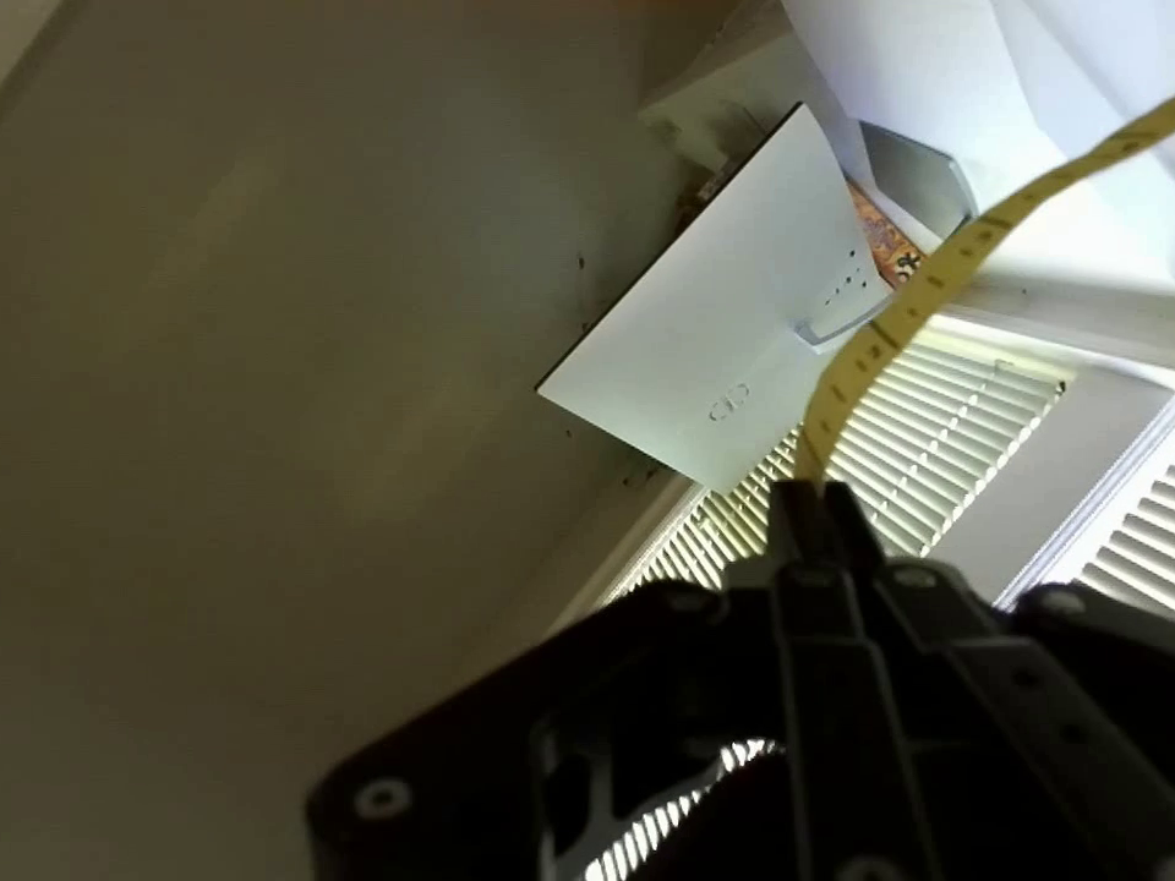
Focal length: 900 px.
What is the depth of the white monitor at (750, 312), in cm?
94.7
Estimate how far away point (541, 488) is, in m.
1.871
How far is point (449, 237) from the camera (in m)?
1.711
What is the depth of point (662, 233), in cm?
179.2
